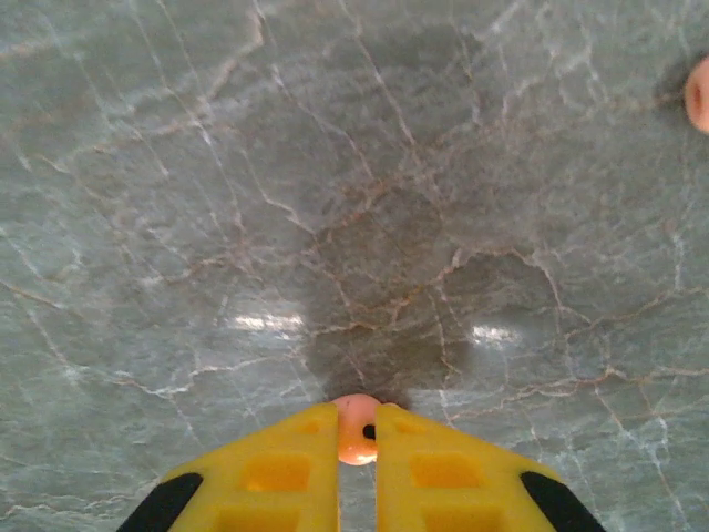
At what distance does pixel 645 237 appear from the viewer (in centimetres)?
8.4

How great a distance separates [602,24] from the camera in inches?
2.85

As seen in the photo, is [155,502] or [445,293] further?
[445,293]

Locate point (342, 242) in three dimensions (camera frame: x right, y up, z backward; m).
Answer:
(-0.003, 0.004, -0.092)

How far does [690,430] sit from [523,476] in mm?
65

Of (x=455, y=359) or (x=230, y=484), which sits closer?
(x=230, y=484)

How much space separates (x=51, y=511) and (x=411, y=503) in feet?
0.454

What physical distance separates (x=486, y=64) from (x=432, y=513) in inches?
2.83

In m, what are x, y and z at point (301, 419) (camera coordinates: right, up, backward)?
(-0.011, -0.030, -0.082)

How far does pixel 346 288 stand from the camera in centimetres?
9.6

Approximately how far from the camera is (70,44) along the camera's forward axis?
8.3 centimetres

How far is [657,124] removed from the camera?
77 mm

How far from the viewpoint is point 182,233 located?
0.312 feet

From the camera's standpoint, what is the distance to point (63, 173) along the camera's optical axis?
0.093m

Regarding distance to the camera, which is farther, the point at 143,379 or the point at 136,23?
the point at 143,379

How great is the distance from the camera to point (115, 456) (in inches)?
4.84

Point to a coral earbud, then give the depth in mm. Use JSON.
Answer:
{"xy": [355, 426], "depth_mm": 98}

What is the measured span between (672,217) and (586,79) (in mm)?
32
